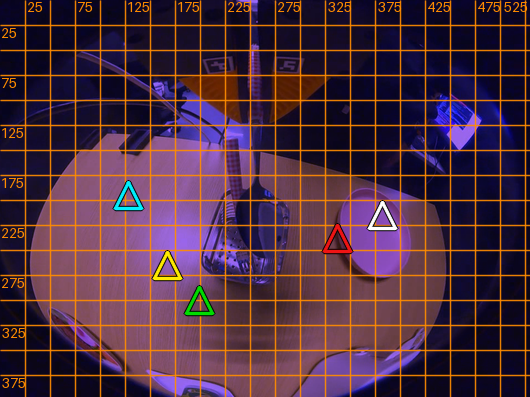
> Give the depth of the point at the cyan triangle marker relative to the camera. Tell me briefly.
Looks like 24.0 centimetres.
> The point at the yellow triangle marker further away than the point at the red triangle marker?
no
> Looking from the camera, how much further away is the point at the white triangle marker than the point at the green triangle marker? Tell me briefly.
16.0 centimetres, approximately.
